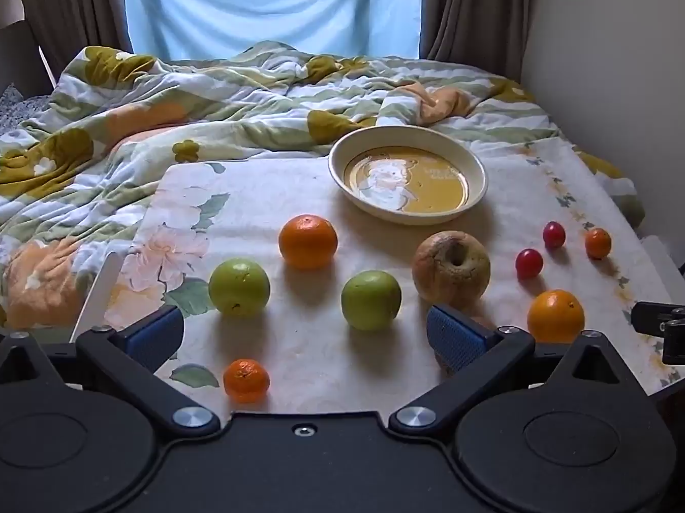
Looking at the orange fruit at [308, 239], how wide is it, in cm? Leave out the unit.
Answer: 5.5
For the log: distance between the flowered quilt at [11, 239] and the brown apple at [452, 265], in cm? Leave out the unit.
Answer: 86.4
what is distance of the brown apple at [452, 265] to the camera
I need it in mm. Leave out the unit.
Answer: 298
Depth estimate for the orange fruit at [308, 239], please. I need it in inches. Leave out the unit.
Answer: 13.7
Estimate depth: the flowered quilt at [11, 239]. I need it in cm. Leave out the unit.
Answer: 66.7
